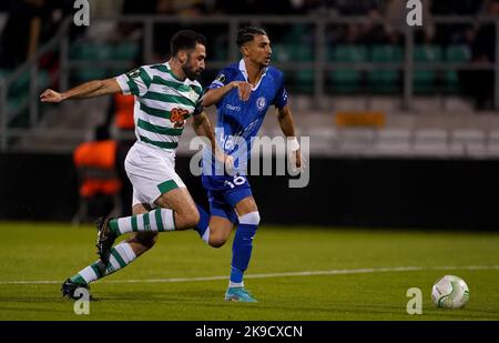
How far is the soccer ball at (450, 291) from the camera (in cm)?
936.7
